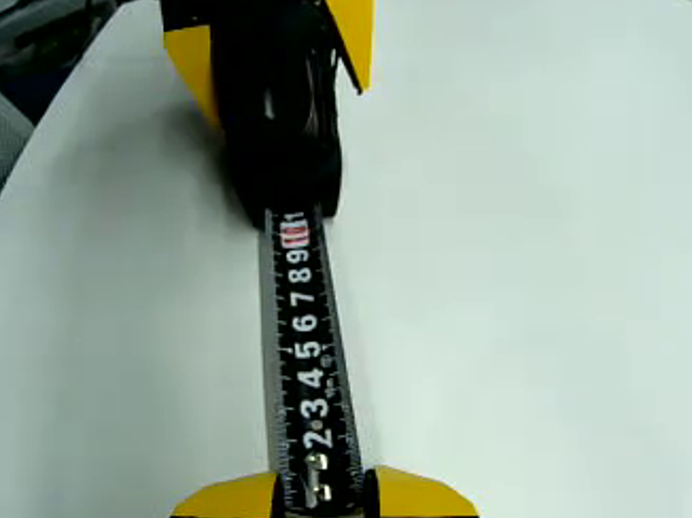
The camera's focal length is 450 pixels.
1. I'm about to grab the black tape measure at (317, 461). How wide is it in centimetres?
about 2.4 cm
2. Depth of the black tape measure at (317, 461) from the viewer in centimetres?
about 11.5 cm
